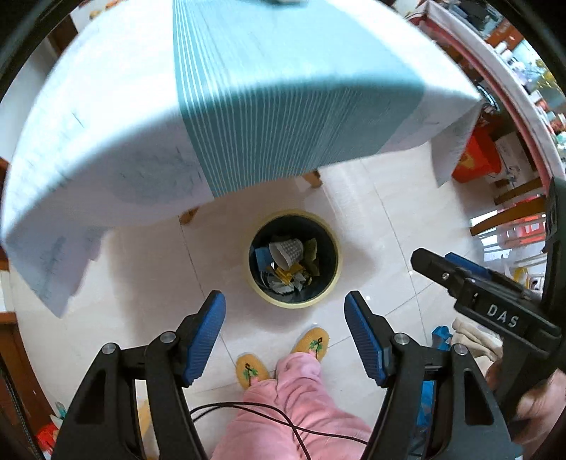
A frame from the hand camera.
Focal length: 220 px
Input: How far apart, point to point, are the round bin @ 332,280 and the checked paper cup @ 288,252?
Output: 6.3 inches
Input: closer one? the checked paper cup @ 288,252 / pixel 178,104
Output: pixel 178,104
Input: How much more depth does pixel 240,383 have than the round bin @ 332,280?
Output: 5.2 inches
